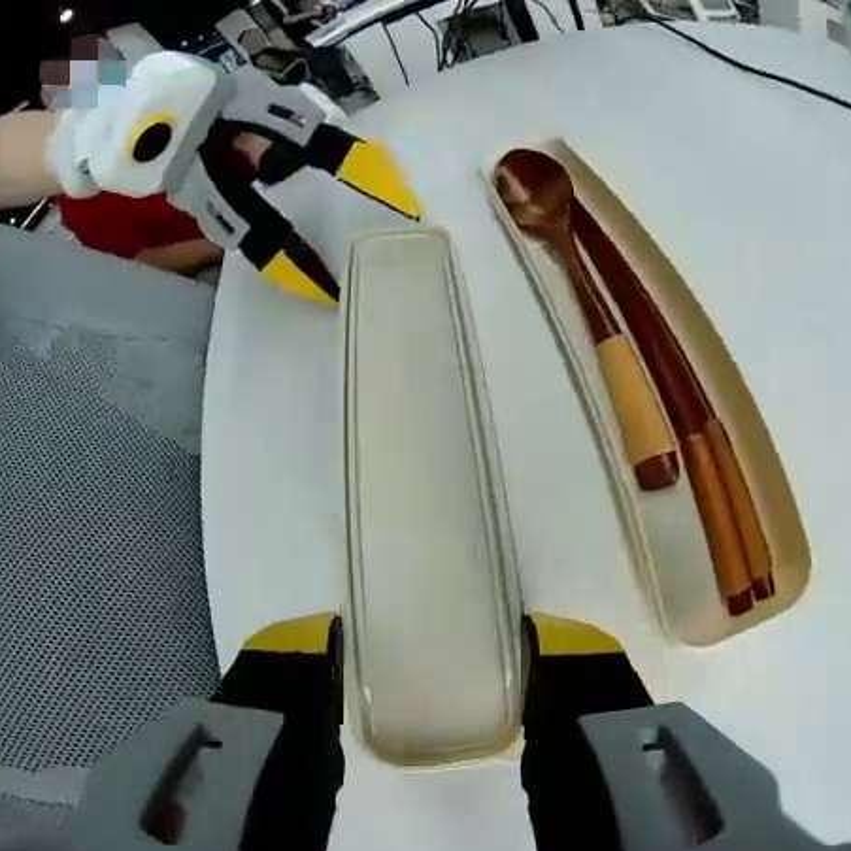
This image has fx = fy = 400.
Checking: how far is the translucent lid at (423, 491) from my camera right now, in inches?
5.6 inches
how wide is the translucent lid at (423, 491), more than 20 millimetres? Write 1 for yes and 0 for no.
1
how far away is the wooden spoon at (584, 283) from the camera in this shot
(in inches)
5.6 inches
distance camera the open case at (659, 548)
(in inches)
4.4 inches
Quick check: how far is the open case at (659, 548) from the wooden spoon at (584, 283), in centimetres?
10.3 centimetres
